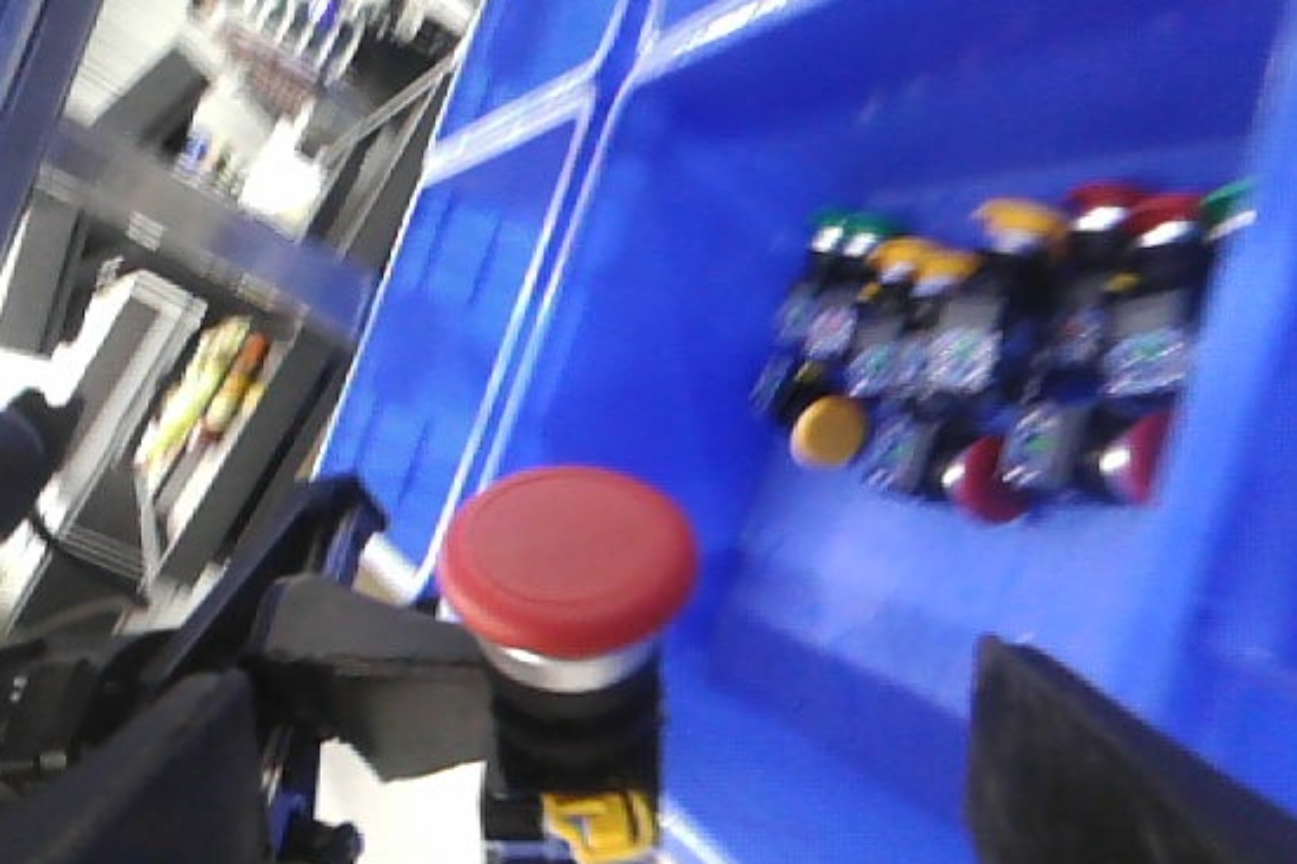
1. Is the width of the red button @ <566, 561> greater than 3in?
(1) Yes
(2) No
2
2. To reach the yellow button @ <827, 436>, does the red button @ <566, 561> need to go left or right, judging by the image?
(1) right
(2) left
1
3. The yellow button @ <827, 436> is fixed. To meet it, should the red button @ <566, 561> go farther from the camera or closer to the camera? Select one of those two.
(1) farther
(2) closer
1
